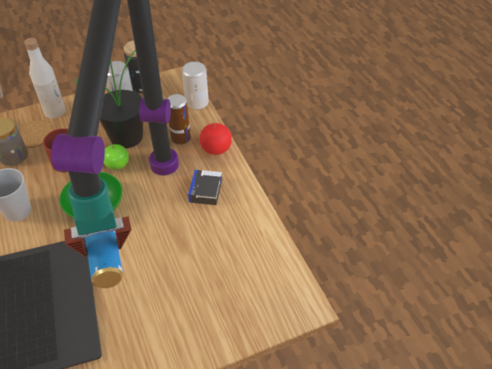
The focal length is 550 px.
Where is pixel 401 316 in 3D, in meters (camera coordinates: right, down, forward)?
(0.607, 0.514, 2.131)

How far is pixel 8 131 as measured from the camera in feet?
4.38

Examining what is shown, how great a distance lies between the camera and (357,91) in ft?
9.96

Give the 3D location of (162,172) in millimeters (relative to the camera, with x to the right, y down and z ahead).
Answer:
(-209, -30, 1369)

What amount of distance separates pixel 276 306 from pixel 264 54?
7.752ft

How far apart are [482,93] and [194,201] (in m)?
2.29

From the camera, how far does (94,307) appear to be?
112.6 centimetres

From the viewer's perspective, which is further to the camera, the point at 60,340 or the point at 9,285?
the point at 9,285

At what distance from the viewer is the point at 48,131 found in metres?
1.49

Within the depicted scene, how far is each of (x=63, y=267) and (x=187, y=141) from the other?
463 millimetres

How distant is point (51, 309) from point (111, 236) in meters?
0.28

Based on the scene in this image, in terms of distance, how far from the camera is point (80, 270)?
3.886 ft

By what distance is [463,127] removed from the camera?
283.9cm

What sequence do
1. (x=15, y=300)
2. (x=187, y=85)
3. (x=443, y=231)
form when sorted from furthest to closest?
(x=443, y=231)
(x=187, y=85)
(x=15, y=300)

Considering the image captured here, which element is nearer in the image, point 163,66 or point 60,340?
point 60,340

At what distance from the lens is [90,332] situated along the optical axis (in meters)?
1.09

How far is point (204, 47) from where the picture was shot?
10.894ft
